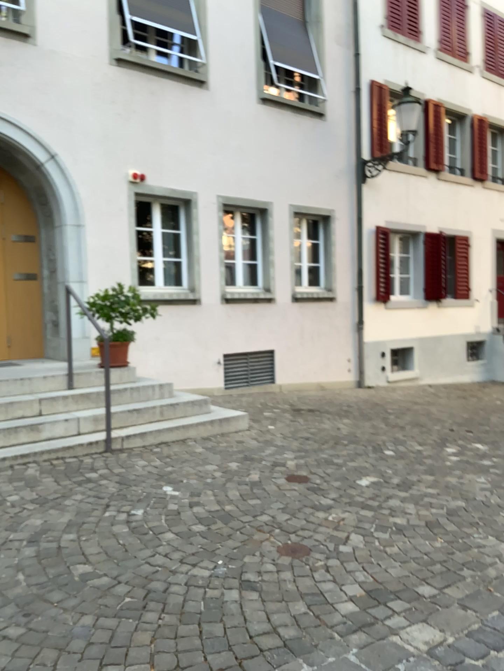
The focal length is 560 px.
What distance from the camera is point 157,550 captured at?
3.09 m

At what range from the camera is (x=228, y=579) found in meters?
2.80

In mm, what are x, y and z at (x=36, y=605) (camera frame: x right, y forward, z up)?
(-957, 2518, -1242)

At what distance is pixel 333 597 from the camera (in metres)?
2.62

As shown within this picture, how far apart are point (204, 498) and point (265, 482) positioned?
1.75ft

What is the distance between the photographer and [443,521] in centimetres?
364

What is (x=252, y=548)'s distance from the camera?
3166mm

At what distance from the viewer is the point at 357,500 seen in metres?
3.88

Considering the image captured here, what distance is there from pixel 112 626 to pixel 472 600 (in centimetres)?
167

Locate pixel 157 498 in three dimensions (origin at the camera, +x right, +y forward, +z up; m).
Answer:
(-0.65, 3.89, -1.18)

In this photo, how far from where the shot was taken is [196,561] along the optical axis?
2.99m

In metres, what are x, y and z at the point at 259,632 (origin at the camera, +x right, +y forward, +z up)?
(0.04, 2.42, -1.31)

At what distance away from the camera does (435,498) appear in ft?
12.8

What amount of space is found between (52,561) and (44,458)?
6.53 feet

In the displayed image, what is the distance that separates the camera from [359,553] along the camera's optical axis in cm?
316
